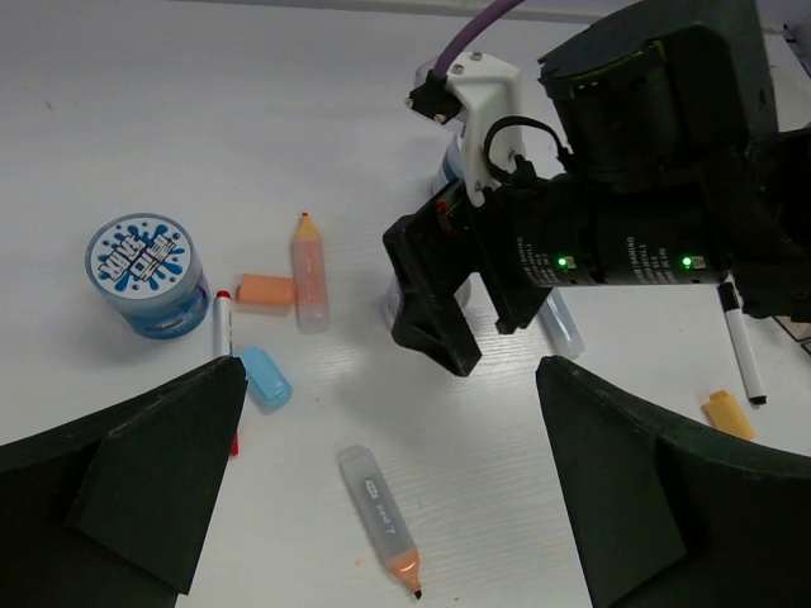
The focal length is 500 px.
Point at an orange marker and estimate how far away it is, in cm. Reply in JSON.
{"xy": [308, 247], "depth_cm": 39.6}
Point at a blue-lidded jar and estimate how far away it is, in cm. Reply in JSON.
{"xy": [142, 262], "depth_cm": 30.1}
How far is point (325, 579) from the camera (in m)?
0.318
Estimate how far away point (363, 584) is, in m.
0.322
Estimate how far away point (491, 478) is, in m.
0.369
